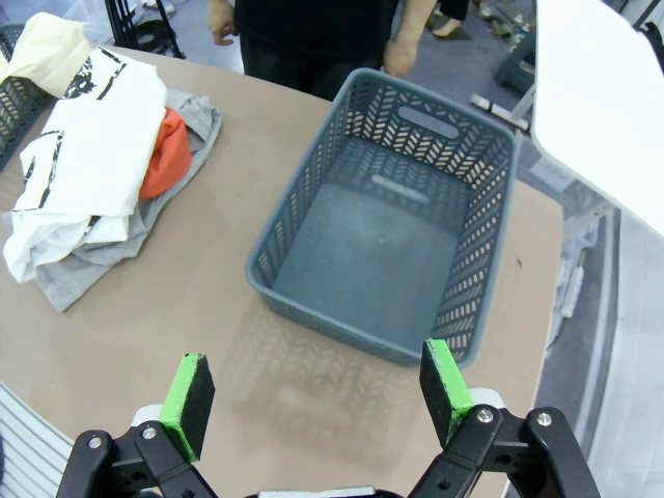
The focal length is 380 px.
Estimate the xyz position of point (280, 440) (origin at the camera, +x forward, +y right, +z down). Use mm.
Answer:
(386, -58, 205)

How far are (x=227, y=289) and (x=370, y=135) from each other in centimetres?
29.0

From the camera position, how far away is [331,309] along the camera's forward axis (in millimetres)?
440

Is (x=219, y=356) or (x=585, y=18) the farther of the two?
(x=585, y=18)

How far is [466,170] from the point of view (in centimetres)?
50.3

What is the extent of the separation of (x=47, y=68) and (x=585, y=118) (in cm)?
103.6

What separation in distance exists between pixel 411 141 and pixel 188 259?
0.337 metres

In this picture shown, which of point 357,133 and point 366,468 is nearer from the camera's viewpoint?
point 366,468

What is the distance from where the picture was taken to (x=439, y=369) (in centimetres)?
11.3

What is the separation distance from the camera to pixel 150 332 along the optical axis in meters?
0.410

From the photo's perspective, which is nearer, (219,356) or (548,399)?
(219,356)

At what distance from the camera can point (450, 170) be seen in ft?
1.691

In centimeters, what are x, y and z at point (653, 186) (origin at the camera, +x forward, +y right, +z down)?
(62.2, 73.3, -16.3)

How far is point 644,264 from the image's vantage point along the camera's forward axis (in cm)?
134.8

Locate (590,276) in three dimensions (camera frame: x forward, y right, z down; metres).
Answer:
(1.542, 1.267, 0.092)

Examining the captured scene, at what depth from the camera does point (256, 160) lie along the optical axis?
1.652 ft

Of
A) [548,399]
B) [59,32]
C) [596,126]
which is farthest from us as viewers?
[548,399]

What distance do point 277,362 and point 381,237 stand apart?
20.2cm

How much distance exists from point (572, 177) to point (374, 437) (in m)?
1.734

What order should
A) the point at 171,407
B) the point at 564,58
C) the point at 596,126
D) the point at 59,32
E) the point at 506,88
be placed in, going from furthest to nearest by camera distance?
the point at 506,88 > the point at 564,58 > the point at 596,126 > the point at 59,32 > the point at 171,407

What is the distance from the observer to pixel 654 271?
49.81 inches

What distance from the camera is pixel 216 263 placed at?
1.471 ft

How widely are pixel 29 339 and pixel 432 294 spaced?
543 millimetres
